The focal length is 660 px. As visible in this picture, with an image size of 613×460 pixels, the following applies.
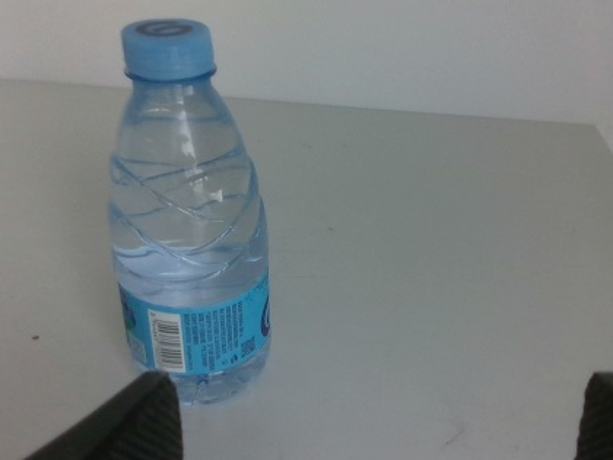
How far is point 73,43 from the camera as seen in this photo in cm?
61.7

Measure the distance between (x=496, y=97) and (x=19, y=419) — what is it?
476mm

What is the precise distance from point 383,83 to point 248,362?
0.375 meters

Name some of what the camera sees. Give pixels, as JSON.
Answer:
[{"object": "water bottle", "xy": [193, 216]}]

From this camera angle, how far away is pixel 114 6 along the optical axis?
593 mm

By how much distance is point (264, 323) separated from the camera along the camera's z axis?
0.309 meters

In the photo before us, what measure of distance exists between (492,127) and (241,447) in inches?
16.47

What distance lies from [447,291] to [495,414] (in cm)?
9.5

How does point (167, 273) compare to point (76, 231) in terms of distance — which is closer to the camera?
point (167, 273)

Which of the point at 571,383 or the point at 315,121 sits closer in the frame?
the point at 571,383

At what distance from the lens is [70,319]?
349 millimetres

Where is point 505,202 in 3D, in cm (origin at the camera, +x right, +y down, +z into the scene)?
(14.5, -2.0, 47.3)

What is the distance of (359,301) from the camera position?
14.48 inches

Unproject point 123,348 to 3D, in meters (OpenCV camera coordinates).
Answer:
(-0.090, 0.058, 0.330)

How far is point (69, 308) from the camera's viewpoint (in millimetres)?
356

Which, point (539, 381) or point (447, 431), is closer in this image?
point (447, 431)

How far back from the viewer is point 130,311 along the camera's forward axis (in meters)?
0.283

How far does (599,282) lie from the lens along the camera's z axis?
389mm
